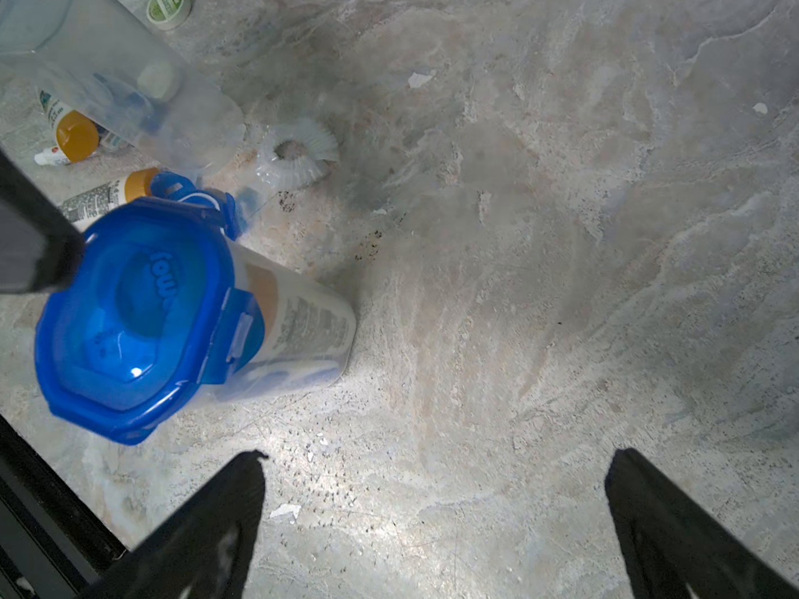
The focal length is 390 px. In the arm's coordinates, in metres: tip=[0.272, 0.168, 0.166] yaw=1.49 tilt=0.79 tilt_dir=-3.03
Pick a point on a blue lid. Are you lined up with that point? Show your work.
Blue lid: pixel (130, 329)
Going straight down, the gripper lands at: (479, 417)
Offset right in the picture ≈ -0.117 m
Offset up in the picture ≈ 0.036 m
Picture right, in the arm's axes = (cos(yaw), sin(yaw)) = (cos(1.49), sin(1.49)) = (0.081, 0.997)
Picture up, in the arm's axes = (-sin(yaw), cos(yaw)) = (-0.997, 0.081)
Move = offset right × picture right + offset up × picture up = -0.117 × (0.081, 0.997) + 0.036 × (-0.997, 0.081) = (-0.045, -0.114) m
New position = tip + move = (0.272, 0.168) + (-0.045, -0.114) = (0.227, 0.054) m
Length of the move = √((-0.045)² + (-0.114)²) = 0.123 m
Lined up (within 0.02 m)? 0.123 ≥ 0.02, so no
